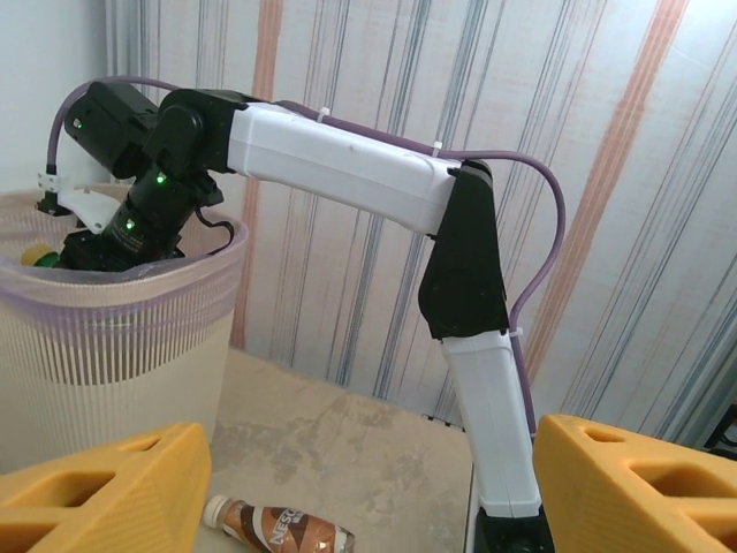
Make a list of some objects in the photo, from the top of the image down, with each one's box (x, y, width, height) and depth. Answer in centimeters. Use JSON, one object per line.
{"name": "striped curtain", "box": [107, 0, 630, 439], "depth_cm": 57.5}
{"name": "white plastic basket", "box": [0, 192, 248, 279], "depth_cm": 38.2}
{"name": "brown Nescafe bottle", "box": [203, 495, 152, 58], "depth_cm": 45.8}

